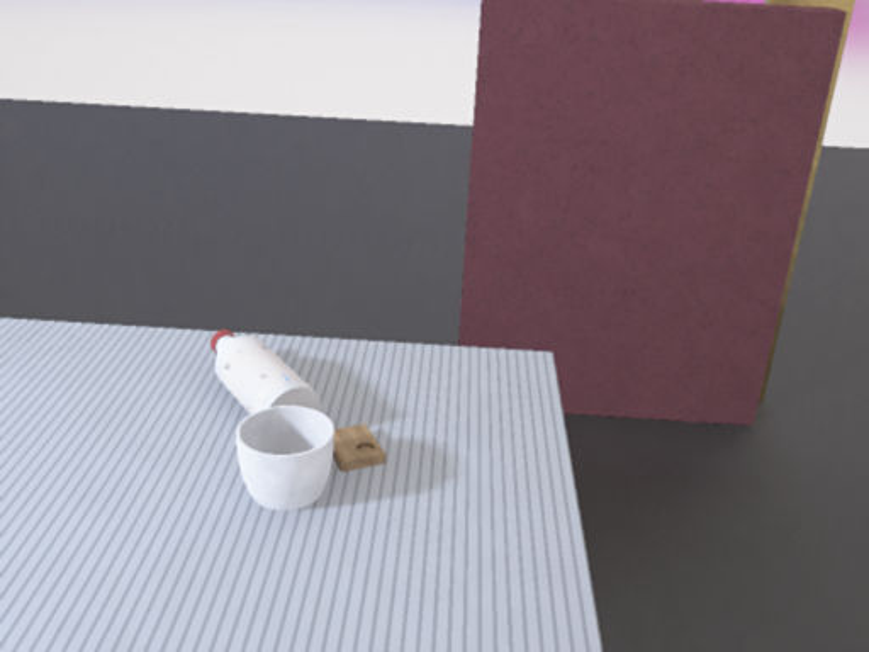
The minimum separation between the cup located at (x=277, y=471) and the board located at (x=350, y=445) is 0.8 in.
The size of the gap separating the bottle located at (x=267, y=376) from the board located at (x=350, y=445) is 0.5 in.
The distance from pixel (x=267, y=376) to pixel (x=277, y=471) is 6.3 in.
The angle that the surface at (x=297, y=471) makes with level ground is 87°.
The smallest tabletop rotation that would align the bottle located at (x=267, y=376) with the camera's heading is 35°.
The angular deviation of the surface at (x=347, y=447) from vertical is 90°.
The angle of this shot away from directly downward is 65°.
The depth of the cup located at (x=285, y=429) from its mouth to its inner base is 2.3 in.
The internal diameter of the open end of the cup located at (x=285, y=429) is 3.3 in.
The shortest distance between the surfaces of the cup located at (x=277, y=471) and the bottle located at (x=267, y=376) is 1.2 in.
